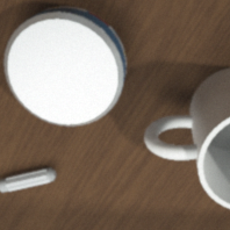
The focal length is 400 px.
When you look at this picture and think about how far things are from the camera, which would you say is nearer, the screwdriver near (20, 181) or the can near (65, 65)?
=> can
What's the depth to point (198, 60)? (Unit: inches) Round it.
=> 13
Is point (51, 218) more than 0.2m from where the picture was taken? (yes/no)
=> yes
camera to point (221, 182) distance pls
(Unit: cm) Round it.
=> 29
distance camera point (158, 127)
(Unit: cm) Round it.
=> 31
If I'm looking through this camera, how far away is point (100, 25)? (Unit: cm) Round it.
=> 30
